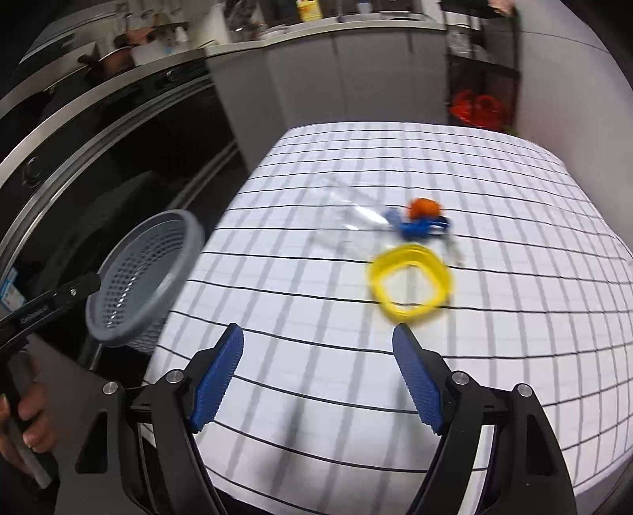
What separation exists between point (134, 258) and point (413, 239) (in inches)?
20.20

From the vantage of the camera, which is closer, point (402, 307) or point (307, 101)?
point (402, 307)

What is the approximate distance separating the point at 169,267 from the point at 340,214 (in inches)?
15.52

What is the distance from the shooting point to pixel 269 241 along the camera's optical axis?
0.302 meters

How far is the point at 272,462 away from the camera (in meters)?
0.144

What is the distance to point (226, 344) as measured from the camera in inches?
3.69

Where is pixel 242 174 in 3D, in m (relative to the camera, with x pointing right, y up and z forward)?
(-0.301, 0.381, 0.896)

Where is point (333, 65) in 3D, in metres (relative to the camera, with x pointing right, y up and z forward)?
(0.077, 0.985, 0.869)

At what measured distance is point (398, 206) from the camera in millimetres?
294

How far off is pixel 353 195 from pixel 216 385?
11.88 inches

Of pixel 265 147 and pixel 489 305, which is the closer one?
pixel 489 305

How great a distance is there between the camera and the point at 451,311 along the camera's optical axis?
19.4cm

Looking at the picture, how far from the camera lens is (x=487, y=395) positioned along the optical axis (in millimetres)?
63

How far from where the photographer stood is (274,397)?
180mm

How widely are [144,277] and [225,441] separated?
1.397 feet

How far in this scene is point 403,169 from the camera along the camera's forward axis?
34.9 cm

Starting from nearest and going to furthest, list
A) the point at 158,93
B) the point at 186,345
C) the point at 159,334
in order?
the point at 186,345, the point at 159,334, the point at 158,93

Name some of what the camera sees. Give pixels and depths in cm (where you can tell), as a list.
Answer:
- orange bag (479, 107): 58.4 cm
- clear plastic wrapper (348, 214)
- checked tablecloth (369, 373): 17.9 cm
- yellow ring (412, 281)
